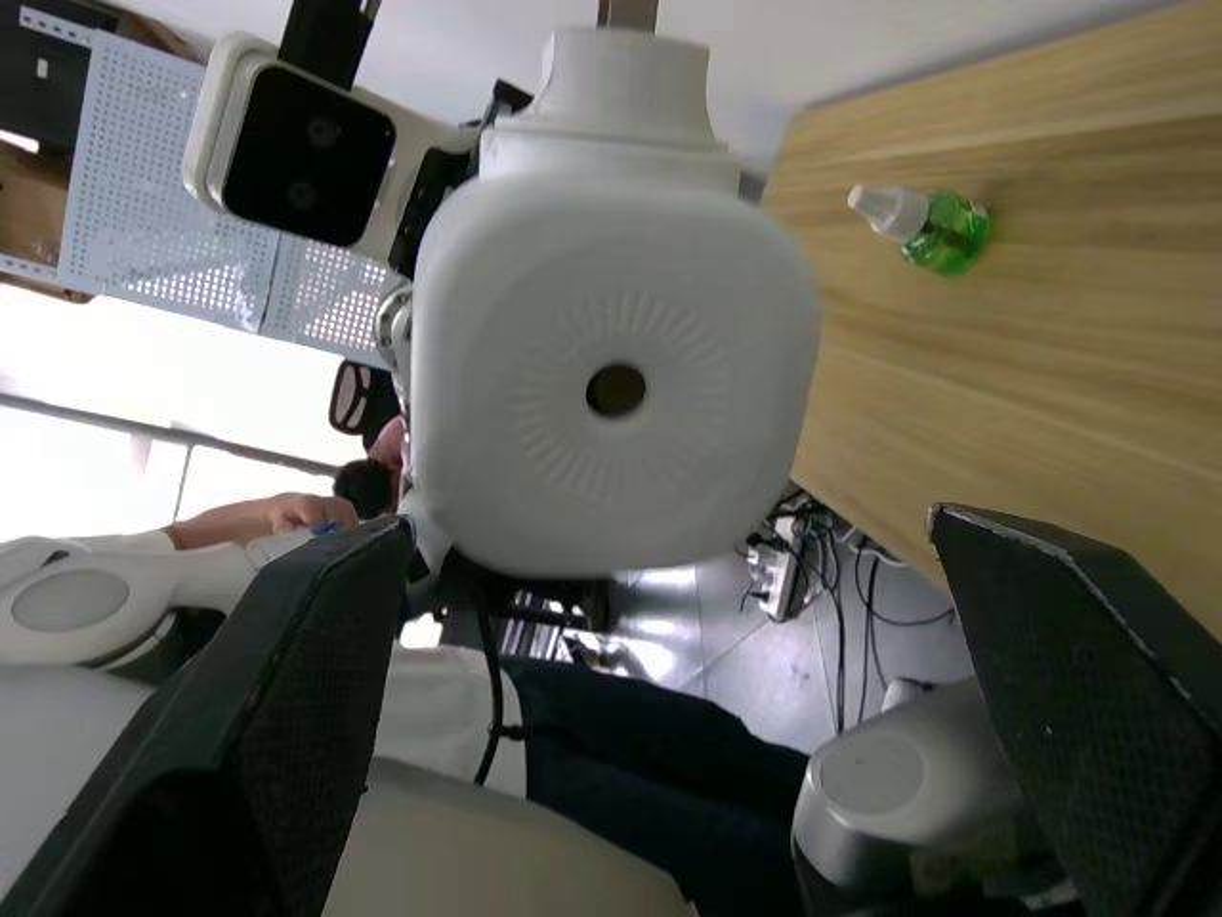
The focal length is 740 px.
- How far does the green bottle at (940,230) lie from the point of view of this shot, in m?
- Seen from the camera, the green bottle at (940,230) lies at a depth of 0.419 metres.
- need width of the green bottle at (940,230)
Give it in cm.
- To grasp the green bottle at (940,230), the gripper must open about 3.6 centimetres.
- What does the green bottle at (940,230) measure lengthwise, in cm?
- The actual length of the green bottle at (940,230) is close to 8.1 centimetres.
